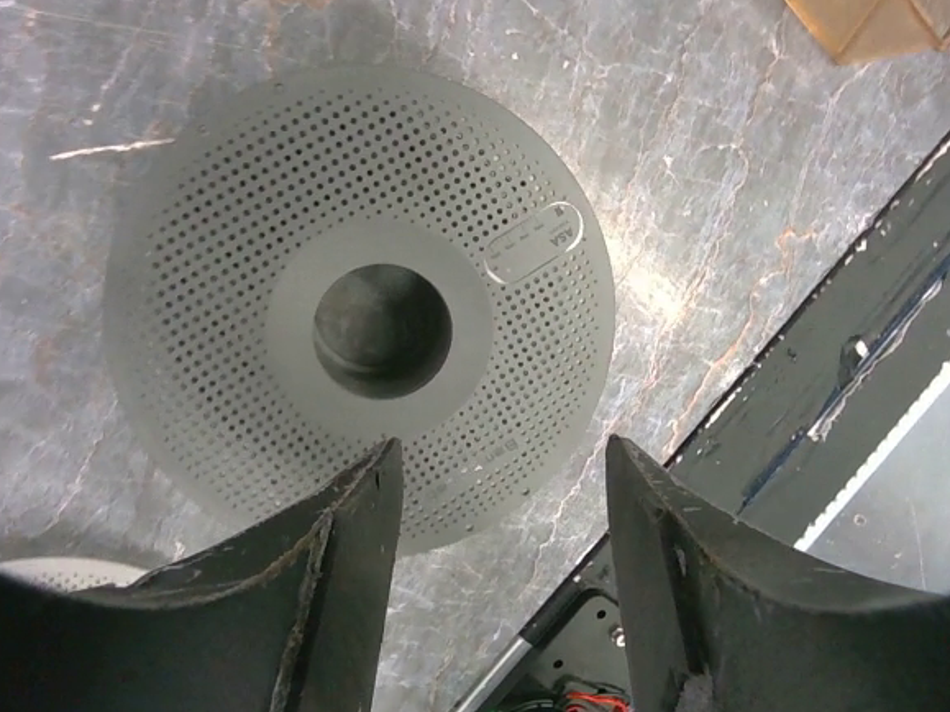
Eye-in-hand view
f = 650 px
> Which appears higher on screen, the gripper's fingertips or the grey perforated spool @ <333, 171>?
the grey perforated spool @ <333, 171>
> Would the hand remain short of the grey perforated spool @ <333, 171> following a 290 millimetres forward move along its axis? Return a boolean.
false
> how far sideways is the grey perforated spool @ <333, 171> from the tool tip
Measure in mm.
62 millimetres left
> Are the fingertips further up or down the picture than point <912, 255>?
down
